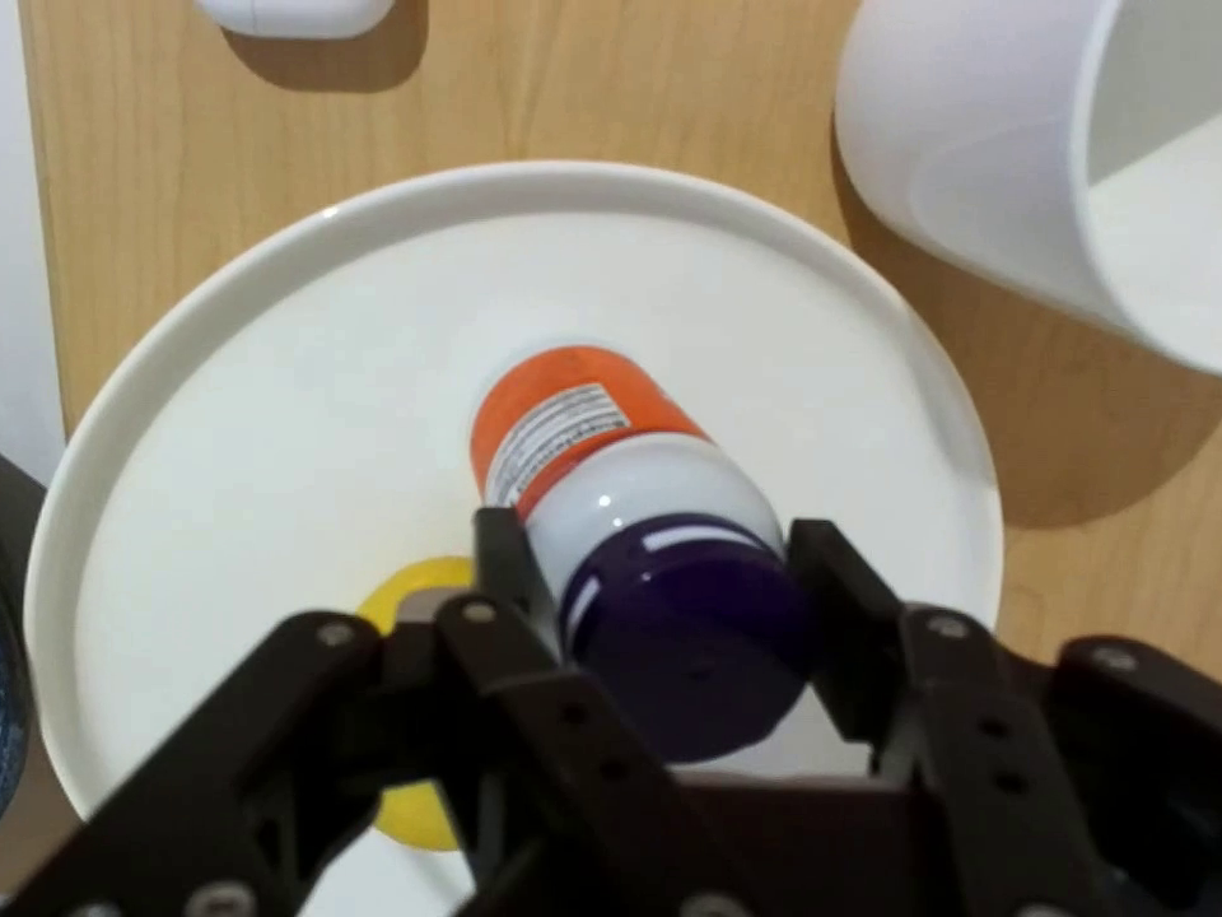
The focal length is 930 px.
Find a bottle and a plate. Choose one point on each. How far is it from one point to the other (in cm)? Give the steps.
Bottle: at (681, 622), depth ≈ 14.0 cm
Plate: at (262, 479), depth ≈ 23.6 cm
Gap in the image plane ≈ 8.9 cm
Depth gap = 23.6 − 14.0 = 9.6 cm
Distance = √(gap in the image plane² + depth gap²) = √(8.9² + 9.6²) = 13.1 cm
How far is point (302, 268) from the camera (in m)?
0.211
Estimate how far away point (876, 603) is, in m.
0.135
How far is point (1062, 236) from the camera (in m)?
0.138
